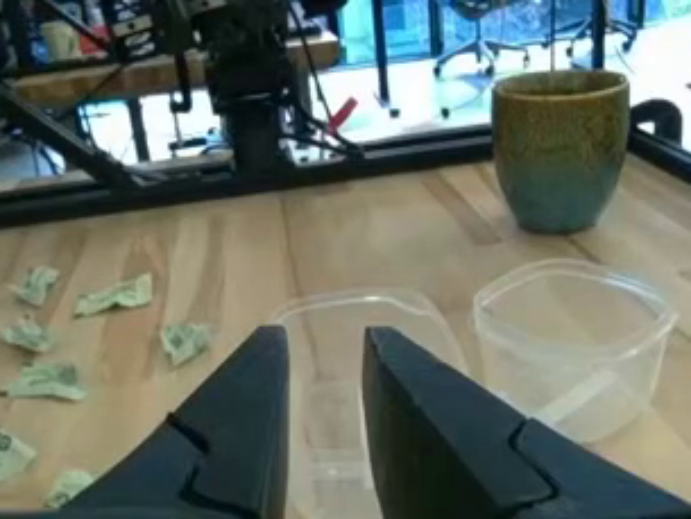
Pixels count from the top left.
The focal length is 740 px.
What's the length of the vector from the spot at (x=524, y=3) to the spot at (x=343, y=134), in cm? Round it. Say it as you would aloud. Three hundred seventy centimetres
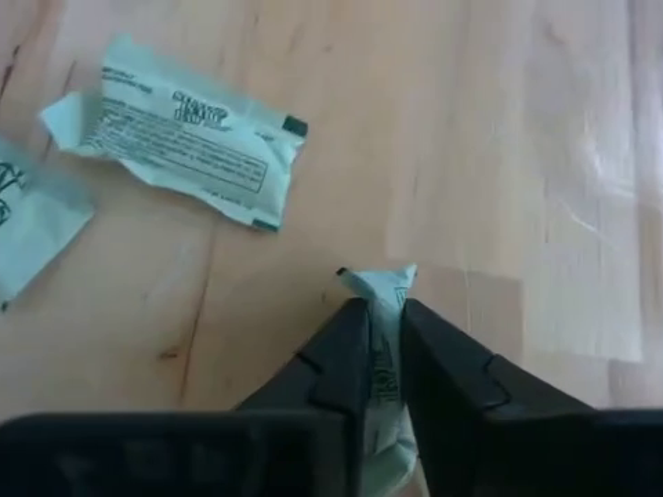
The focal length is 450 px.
What's the length of the vector from the spot at (x=499, y=73) to the spot at (x=171, y=171), in cm? Round it. Say it as you would aloud. Eleven centimetres
